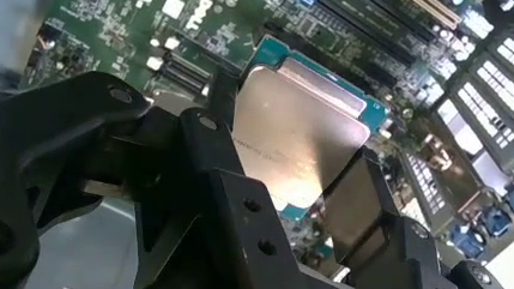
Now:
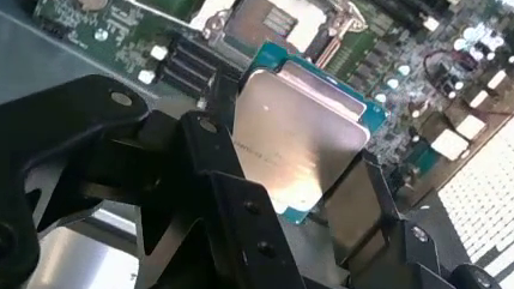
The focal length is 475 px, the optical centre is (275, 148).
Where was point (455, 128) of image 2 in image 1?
hidden
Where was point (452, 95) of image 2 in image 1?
hidden
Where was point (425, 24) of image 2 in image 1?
hidden
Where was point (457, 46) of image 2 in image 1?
hidden
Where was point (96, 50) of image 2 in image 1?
hidden
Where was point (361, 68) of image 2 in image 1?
hidden
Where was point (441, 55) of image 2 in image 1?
hidden
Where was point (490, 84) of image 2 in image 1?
hidden
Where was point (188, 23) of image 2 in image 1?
hidden
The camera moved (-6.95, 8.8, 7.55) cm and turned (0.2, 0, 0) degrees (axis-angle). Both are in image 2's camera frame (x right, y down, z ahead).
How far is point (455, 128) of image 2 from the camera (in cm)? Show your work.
Same point in image 1: hidden, so can't triangulate
Estimated depth ≈ 33.8 cm
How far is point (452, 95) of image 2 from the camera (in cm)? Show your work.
Same point in image 1: hidden, so can't triangulate
Estimated depth ≈ 34.1 cm
